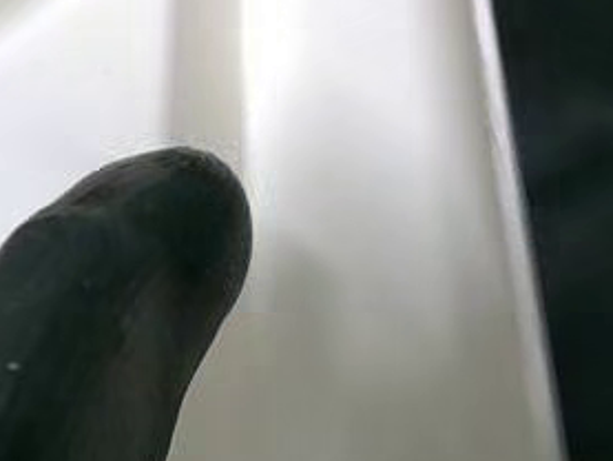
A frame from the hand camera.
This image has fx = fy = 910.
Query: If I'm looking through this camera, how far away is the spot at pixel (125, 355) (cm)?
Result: 7.3 centimeters.
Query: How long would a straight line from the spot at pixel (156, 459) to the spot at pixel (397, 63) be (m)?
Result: 0.100 meters.
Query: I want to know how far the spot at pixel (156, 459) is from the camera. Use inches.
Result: 3.2 inches.
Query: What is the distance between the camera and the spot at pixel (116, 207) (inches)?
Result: 3.1 inches.
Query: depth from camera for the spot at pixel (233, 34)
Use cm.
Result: 17.1 centimeters.
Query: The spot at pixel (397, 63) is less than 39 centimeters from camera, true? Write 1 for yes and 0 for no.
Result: 1
